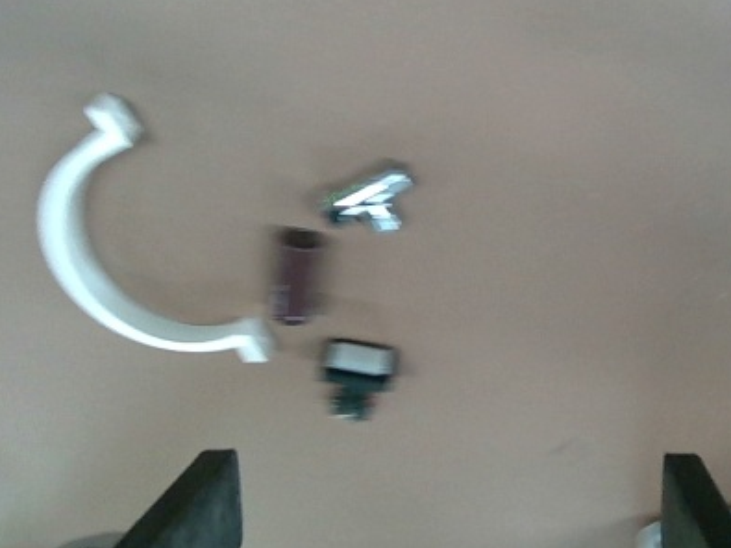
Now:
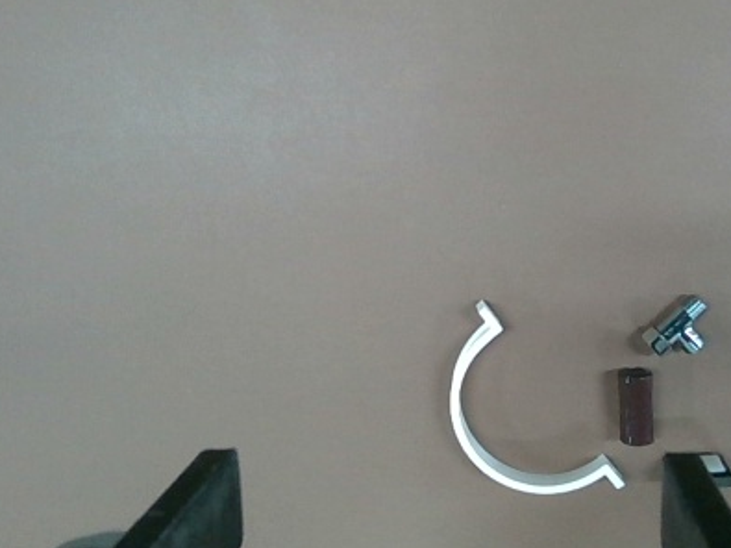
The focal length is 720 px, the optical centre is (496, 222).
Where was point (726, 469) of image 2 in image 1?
[393, 366]
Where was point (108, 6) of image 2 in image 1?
out of view
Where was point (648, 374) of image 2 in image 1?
[321, 244]
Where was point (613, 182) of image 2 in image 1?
out of view
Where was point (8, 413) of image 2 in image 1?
out of view
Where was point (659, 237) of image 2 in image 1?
[375, 77]
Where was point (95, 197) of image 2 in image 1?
out of view
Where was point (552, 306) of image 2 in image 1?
[213, 127]
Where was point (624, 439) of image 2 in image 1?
[274, 310]
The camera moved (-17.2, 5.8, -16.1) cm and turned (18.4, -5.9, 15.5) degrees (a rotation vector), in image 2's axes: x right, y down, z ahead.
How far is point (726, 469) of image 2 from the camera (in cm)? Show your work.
Match in image 1: (393, 366)
Lens distortion: small
Without the rotation = (393, 366) rotated by (-18.4, 5.9, -15.5) degrees = (540, 644)
Parallax in x = 540 - 726 = -186 px
Pixels from centre = 540 - 496 = 44 px
Depth = (focal length * move right - pixels from centre * move ahead) / parallax = (720 * (-17.2) - 44 * (-16.1)) / (-186) = (-12384 - (-708.4)) / (-186) = -11675.6 / (-186) = 62.8 cm
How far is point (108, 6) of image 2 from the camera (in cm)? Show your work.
Match in image 1: out of view, so can't triangulate
Estimated depth ≈ 59.0 cm
